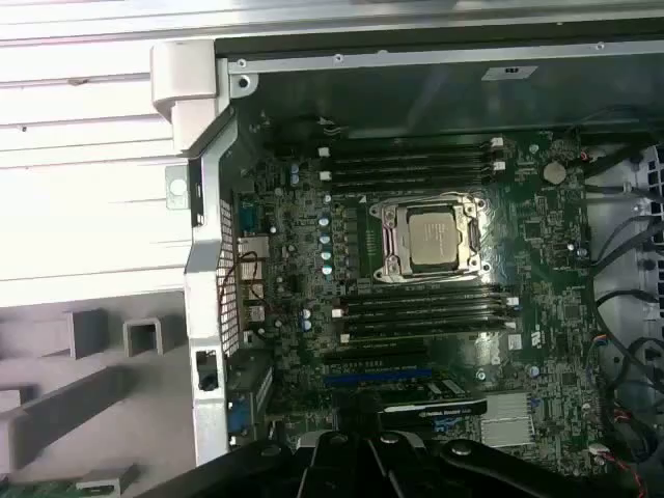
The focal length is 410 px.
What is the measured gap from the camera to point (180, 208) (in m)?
0.22

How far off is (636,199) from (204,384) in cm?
39.7

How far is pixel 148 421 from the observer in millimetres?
360

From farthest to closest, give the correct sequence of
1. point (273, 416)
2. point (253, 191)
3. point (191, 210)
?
1. point (253, 191)
2. point (273, 416)
3. point (191, 210)

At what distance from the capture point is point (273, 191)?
1.180 feet

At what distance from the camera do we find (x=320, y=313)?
1.167 feet

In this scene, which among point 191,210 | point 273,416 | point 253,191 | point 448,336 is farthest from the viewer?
point 448,336

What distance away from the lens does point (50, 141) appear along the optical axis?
1.229 feet

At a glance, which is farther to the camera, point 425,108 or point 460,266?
point 460,266

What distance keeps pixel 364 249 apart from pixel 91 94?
11.38 inches

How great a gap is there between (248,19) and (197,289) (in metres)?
0.30

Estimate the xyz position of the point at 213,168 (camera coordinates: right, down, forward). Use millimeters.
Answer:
(-64, -47, 223)

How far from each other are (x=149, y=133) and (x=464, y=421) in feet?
1.26

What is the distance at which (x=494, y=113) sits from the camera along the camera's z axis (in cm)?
32.4

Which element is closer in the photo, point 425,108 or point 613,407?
point 425,108

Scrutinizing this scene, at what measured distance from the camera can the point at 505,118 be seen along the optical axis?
0.34 meters

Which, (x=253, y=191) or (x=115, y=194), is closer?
(x=253, y=191)

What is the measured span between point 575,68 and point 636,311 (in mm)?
241

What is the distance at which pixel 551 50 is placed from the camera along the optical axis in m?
0.22

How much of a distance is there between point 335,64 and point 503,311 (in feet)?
0.82

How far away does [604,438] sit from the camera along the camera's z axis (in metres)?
0.36

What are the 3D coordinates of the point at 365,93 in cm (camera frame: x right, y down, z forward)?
(2.2, -10.2, 26.0)

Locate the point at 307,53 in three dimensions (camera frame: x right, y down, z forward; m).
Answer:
(-0.012, -0.104, 0.211)
